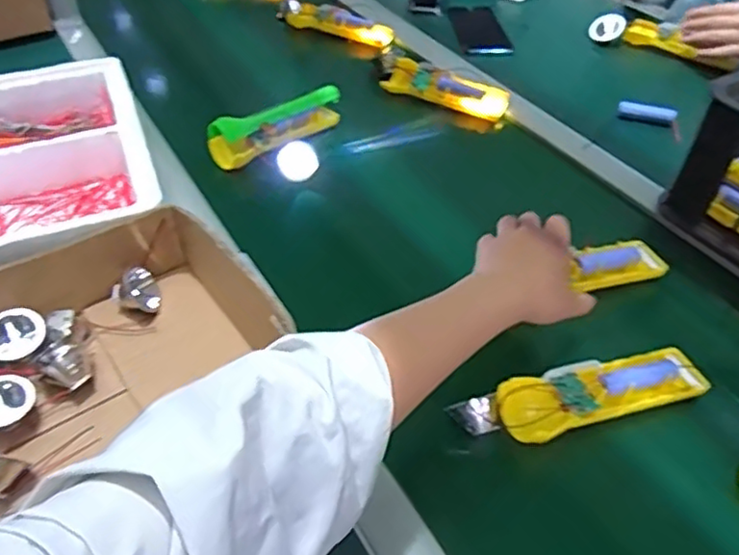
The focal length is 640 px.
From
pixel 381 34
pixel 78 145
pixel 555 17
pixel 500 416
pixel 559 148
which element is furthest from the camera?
pixel 555 17

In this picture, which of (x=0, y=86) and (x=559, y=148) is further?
(x=559, y=148)

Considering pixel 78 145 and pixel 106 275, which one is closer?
pixel 106 275

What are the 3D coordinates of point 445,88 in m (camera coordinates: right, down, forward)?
(0.099, -0.245, 0.840)

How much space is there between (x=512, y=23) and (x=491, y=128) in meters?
0.339

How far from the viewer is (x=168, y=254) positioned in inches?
22.49

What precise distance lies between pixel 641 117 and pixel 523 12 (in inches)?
14.95

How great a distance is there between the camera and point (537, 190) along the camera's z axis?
0.848m

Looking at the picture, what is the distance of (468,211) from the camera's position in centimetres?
84.6

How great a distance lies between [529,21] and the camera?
107.5 cm

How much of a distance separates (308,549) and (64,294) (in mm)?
334

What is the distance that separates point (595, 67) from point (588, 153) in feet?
0.960

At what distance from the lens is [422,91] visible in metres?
0.849

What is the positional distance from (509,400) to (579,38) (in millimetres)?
738

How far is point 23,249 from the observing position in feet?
1.677

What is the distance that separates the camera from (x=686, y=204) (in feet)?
2.168

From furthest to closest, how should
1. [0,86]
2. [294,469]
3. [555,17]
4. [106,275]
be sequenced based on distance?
[555,17]
[0,86]
[106,275]
[294,469]

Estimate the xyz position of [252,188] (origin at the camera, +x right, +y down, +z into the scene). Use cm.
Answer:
(-13.4, -10.2, 72.9)

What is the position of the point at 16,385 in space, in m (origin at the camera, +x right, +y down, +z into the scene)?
(-0.263, 0.081, 0.467)

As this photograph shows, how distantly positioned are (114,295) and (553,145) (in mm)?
555

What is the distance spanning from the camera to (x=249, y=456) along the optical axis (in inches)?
10.85

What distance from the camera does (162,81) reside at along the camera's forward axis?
182.7 centimetres

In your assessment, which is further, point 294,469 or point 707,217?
point 707,217
